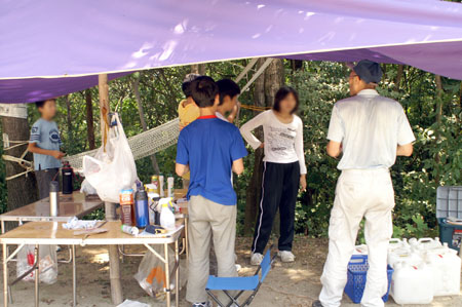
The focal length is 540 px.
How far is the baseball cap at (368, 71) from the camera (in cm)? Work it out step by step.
Edge pixels: (353, 71), (383, 71)
Real size ≈ 20.9 cm
Apparent size = 383 - 353 = 30 px
Distance from the camera = focal length · real size / apparent size = 540 · 20.9 / 30 = 376.2 cm
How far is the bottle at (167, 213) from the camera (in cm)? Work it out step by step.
Edge pixels: (164, 197), (168, 230)
Real size ≈ 22.4 cm
Apparent size = √((168 - 164)² + (230 - 197)²) = 33 px
Distance from the camera = focal length · real size / apparent size = 540 · 22.4 / 33 = 366.5 cm
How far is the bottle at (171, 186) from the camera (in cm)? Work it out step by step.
Edge pixels: (170, 176), (170, 197)
Real size ≈ 18.7 cm
Apparent size = 197 - 176 = 21 px
Distance from the camera = focal length · real size / apparent size = 540 · 18.7 / 21 = 480.9 cm
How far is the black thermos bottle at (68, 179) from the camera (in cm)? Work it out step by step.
Edge pixels: (67, 161), (68, 194)
Real size ≈ 32.2 cm
Apparent size = √((68 - 67)² + (194 - 161)²) = 33 px
Distance from the camera = focal length · real size / apparent size = 540 · 32.2 / 33 = 526.9 cm
